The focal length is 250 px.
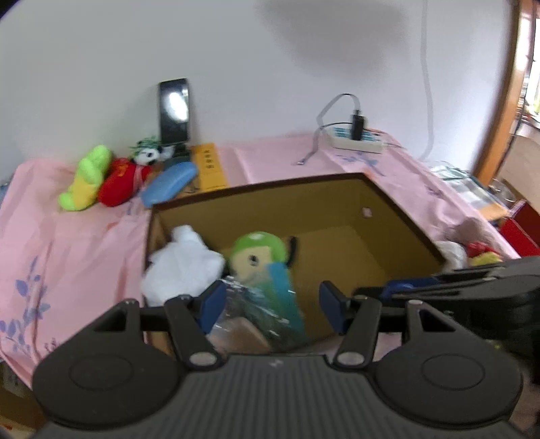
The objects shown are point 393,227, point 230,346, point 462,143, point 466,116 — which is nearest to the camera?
point 230,346

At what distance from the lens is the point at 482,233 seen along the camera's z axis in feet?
1.203

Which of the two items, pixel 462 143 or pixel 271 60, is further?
pixel 462 143

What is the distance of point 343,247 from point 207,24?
57.8 centimetres

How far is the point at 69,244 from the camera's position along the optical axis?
35.8cm

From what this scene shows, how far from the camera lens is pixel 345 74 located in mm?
631

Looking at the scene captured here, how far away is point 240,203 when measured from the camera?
0.337 metres

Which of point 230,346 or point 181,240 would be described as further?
point 181,240

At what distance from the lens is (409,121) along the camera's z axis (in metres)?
0.819

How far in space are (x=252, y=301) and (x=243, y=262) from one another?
0.190 feet

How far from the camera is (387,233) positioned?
34.5 cm

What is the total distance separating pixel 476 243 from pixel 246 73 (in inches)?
25.04

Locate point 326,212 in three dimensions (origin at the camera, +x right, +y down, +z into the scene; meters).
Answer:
(0.078, -0.018, 0.403)

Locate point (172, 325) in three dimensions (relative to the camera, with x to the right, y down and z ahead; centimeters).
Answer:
(-3.6, 3.4, 7.4)

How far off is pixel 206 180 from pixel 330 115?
0.444 metres

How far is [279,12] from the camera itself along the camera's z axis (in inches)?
18.07

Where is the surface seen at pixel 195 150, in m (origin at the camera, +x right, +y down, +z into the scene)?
(-0.220, -0.195, 0.620)

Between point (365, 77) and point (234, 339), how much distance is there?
780 mm

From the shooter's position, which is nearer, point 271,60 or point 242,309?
point 242,309

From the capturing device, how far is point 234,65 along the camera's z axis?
0.529m

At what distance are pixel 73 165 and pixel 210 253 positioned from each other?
59.5cm

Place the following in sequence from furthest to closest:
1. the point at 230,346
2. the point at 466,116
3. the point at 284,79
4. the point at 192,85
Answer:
the point at 466,116
the point at 284,79
the point at 192,85
the point at 230,346

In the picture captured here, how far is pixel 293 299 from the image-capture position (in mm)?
252
